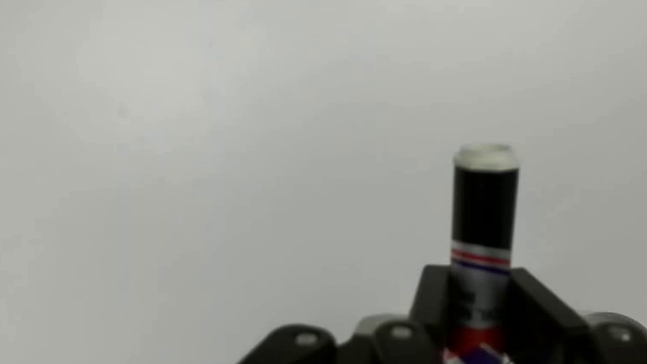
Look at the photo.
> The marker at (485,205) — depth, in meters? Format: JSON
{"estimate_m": 0.150}
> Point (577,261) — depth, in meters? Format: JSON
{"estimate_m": 0.445}
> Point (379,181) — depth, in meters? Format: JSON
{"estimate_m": 0.414}
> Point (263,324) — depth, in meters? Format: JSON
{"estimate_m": 0.385}
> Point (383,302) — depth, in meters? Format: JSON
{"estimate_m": 0.405}
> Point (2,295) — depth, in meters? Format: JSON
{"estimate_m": 0.352}
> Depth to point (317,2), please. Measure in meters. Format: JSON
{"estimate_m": 0.416}
